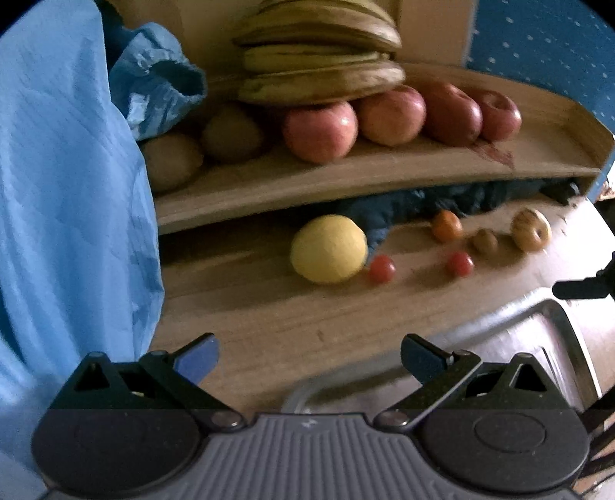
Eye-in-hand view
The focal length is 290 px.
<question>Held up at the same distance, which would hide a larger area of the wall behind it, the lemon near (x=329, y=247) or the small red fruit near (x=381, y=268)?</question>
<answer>the lemon</answer>
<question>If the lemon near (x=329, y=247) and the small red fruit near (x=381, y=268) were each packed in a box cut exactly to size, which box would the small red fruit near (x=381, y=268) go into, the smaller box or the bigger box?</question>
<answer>the smaller box</answer>
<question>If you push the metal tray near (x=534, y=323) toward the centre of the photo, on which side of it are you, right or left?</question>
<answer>right</answer>
